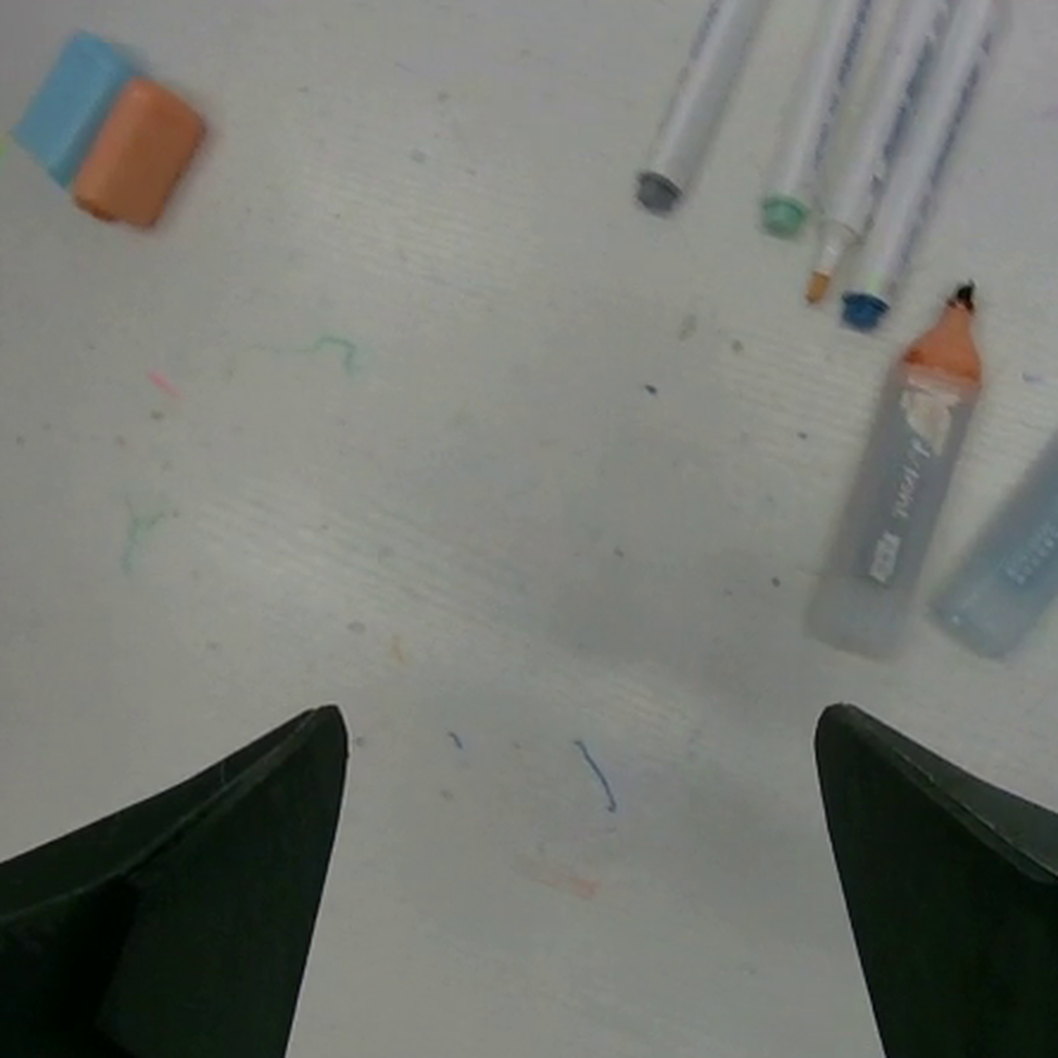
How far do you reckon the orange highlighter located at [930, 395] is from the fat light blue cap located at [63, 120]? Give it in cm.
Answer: 26.6
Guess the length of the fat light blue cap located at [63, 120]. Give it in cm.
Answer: 4.2
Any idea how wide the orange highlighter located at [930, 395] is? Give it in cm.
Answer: 2.4
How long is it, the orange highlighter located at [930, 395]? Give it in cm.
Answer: 10.4
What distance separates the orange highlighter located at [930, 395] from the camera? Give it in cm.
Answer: 24.6
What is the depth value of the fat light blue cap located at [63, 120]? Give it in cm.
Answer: 27.8
